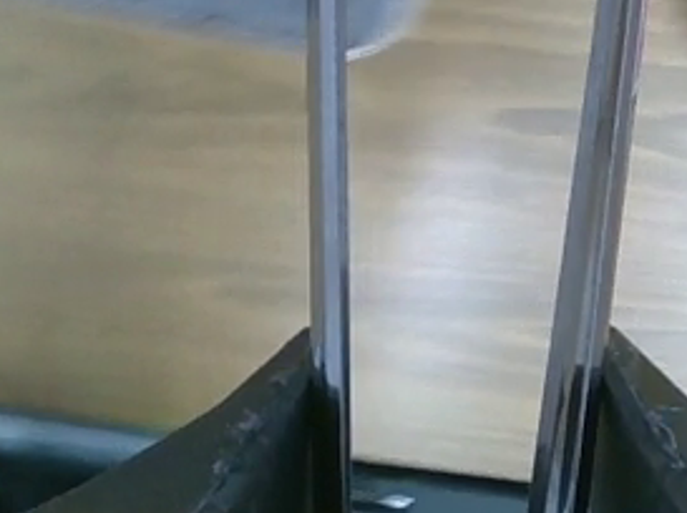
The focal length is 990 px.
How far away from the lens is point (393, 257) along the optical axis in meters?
0.345

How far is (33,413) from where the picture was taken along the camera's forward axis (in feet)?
1.231

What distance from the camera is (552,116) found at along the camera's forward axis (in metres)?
0.325

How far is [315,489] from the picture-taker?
0.426 ft

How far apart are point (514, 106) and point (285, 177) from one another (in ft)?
0.266

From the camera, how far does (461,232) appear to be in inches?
13.39

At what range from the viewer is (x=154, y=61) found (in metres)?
0.330

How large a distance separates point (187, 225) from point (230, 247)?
0.053 feet

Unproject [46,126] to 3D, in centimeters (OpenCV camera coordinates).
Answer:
(-9.7, -4.3, 33.9)

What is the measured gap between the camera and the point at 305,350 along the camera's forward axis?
136mm

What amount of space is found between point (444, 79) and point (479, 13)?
2.4cm

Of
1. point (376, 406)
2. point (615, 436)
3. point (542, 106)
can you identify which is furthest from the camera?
point (376, 406)

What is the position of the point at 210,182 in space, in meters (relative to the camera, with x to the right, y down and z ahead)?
(-0.044, -0.025, 0.341)

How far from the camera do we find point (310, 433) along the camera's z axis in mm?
126

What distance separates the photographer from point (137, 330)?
0.360 metres

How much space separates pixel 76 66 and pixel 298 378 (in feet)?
0.775

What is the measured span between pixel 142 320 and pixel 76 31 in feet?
0.332

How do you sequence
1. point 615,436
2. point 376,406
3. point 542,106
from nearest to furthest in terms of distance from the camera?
point 615,436 < point 542,106 < point 376,406

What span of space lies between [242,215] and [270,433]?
24.2 cm

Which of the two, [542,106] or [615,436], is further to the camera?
[542,106]

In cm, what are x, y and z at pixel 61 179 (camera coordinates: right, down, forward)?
(-9.4, -2.6, 34.4)

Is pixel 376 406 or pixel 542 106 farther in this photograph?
pixel 376 406
